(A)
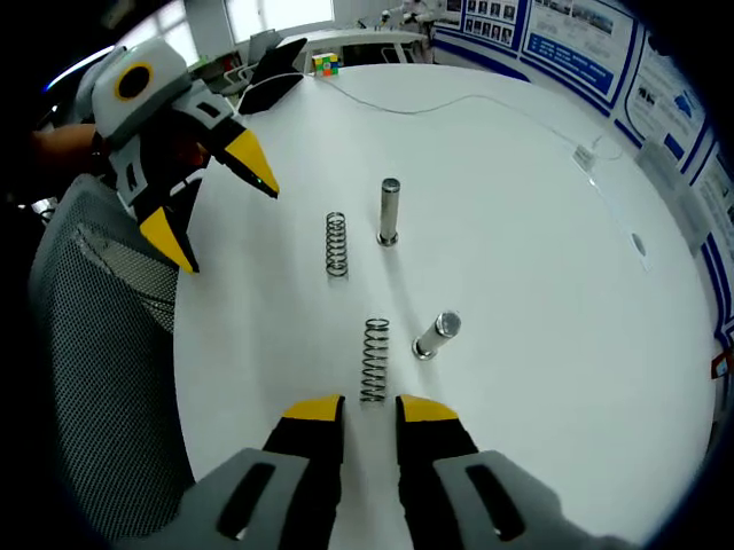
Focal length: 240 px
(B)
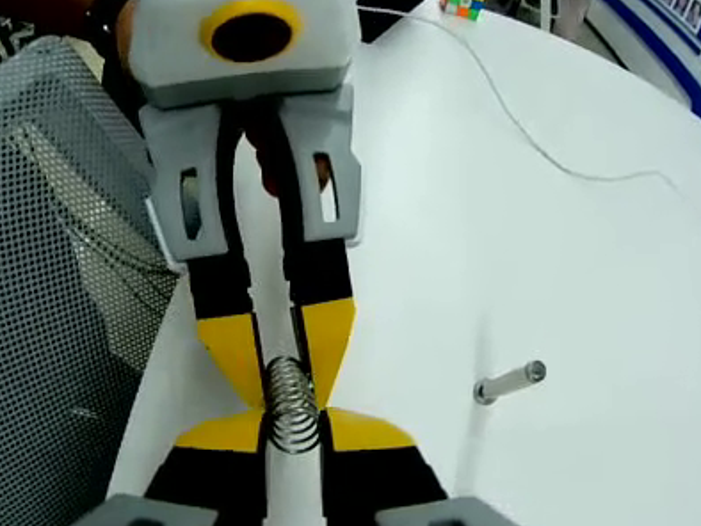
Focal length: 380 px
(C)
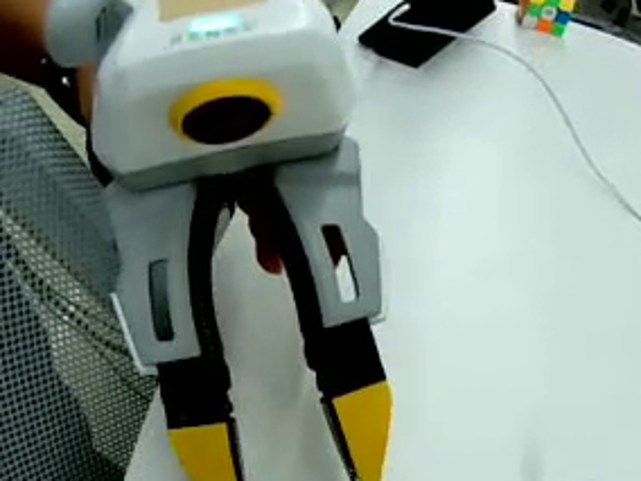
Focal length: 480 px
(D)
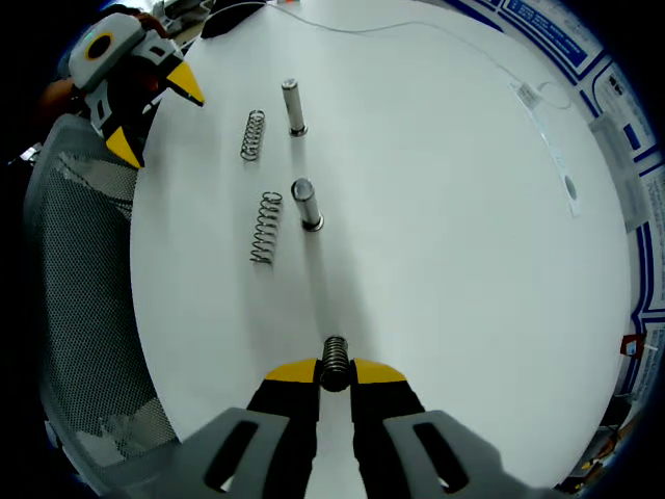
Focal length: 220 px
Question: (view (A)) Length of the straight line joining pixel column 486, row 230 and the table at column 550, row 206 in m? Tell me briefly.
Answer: It comes to 0.112 m.

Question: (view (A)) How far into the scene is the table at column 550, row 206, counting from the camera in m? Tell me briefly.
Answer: I'd estimate 0.208 m.

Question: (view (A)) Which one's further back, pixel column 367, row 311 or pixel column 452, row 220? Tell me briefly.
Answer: Looks like pixel column 452, row 220.

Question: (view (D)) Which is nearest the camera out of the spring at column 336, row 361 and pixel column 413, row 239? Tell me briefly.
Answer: The spring at column 336, row 361 is closest.

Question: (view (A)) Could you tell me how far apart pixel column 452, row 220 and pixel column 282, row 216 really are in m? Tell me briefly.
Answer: 0.152 m

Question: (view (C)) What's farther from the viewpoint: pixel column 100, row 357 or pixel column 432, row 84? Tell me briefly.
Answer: That's pixel column 432, row 84.

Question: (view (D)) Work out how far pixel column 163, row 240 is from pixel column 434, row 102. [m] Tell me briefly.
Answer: approx 0.312 m

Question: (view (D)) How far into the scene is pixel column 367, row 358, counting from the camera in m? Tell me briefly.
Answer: About 0.148 m.

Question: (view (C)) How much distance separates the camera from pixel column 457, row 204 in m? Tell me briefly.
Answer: Pixel column 457, row 204 sits about 0.314 m away.

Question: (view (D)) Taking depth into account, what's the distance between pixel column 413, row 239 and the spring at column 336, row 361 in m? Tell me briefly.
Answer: It comes to 0.104 m.

